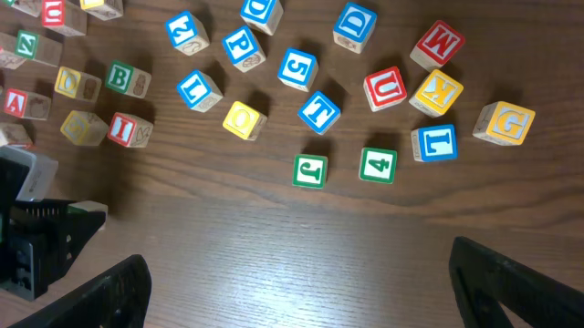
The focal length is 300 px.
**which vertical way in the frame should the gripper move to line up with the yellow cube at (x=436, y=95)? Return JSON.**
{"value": "up"}

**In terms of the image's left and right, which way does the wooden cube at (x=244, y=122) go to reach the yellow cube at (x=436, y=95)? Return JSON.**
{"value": "right"}

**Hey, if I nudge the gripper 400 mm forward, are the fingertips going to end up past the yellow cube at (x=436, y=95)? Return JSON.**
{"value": true}

